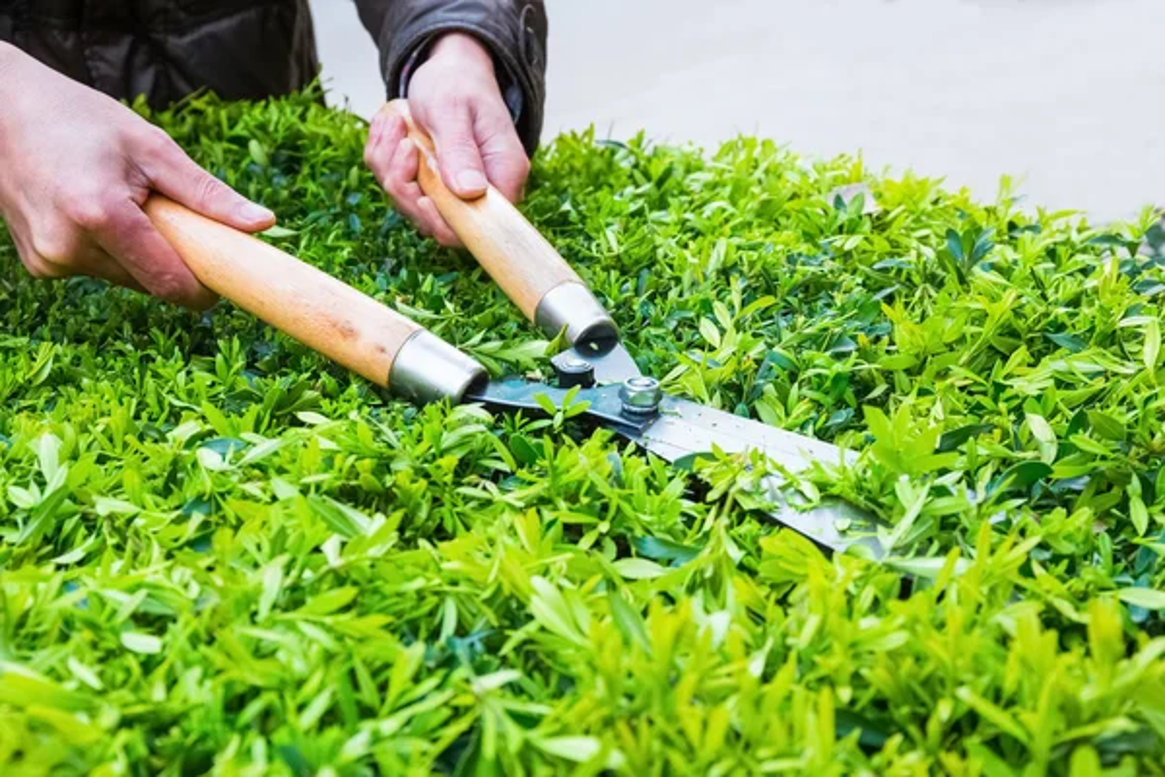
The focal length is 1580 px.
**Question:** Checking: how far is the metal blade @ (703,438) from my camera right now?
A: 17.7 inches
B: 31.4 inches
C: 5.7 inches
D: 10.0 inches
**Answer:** B

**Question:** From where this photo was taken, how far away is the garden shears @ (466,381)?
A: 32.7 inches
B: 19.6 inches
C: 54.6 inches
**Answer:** A

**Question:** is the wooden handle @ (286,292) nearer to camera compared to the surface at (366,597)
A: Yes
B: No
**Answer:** B

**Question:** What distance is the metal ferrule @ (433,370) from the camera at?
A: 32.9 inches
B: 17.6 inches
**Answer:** A

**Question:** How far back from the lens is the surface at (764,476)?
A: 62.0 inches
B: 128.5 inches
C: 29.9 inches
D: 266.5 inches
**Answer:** C

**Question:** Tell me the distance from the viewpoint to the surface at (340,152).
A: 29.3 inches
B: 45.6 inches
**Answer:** B

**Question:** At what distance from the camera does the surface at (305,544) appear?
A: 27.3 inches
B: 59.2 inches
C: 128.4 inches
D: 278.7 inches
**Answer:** A

